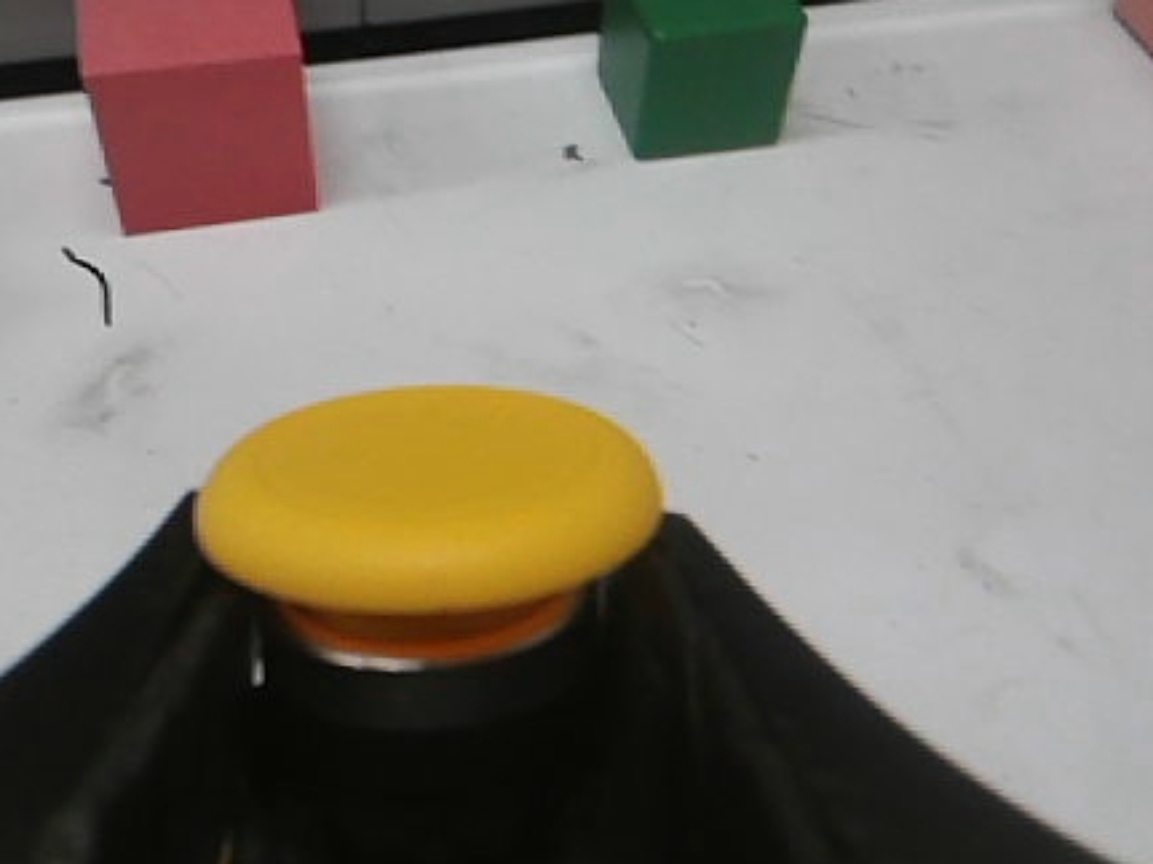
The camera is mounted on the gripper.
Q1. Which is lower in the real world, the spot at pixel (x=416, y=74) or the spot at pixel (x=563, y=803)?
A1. The spot at pixel (x=416, y=74).

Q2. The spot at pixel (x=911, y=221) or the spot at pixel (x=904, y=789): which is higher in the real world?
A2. The spot at pixel (x=904, y=789).

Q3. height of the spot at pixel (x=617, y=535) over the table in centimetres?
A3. Around 18.9 cm.

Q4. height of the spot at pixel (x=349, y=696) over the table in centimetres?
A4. Around 18.5 cm.

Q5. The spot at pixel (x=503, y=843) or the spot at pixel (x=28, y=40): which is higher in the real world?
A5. The spot at pixel (x=503, y=843).

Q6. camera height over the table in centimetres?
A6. Around 27.8 cm.

